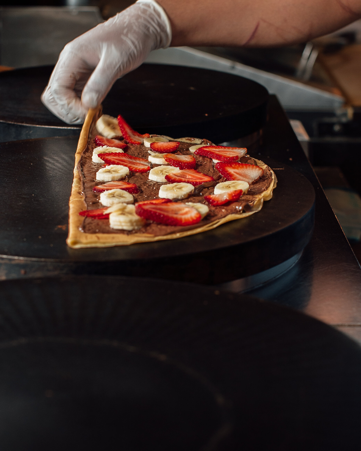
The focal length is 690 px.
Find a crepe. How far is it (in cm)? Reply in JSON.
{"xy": [135, 236], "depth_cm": 57.5}
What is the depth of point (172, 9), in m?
0.854
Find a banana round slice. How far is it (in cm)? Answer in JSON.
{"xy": [126, 219], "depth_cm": 58.5}
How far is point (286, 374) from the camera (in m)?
0.445
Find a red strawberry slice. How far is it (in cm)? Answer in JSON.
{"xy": [169, 213], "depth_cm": 60.0}
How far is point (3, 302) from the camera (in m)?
0.493
